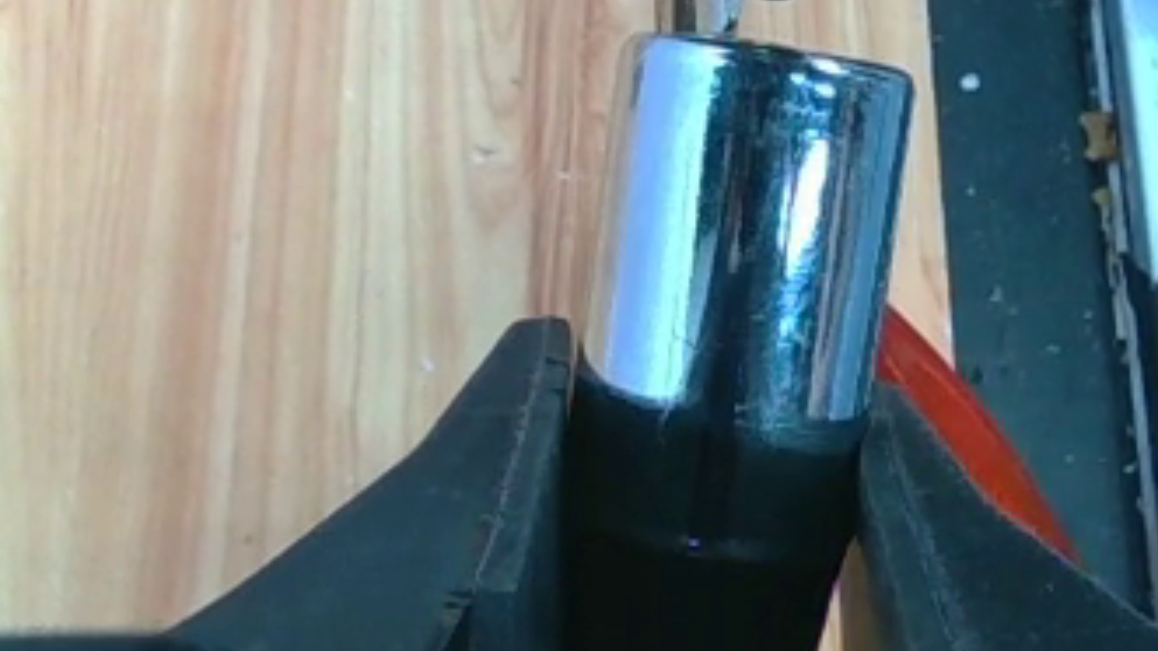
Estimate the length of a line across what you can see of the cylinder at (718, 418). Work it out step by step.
Real size ≈ 2.2 cm
Endpoints: (577, 398), (857, 439)
Size in pixels = √((857 − 577)² + (439 − 398)²) = 283 px
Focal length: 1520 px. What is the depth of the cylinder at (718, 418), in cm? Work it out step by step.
Distance from the camera = focal length × real size / size in pixels = 1520 × 2.2 / 283 = 11.8 cm
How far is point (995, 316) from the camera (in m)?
0.268
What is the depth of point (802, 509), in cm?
11.6
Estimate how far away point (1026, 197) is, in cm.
27.7
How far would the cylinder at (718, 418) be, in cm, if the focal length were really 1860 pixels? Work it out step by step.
Distance from the camera = focal length × real size / size in pixels = 1860 × 2.2 / 283 = 14.5 cm
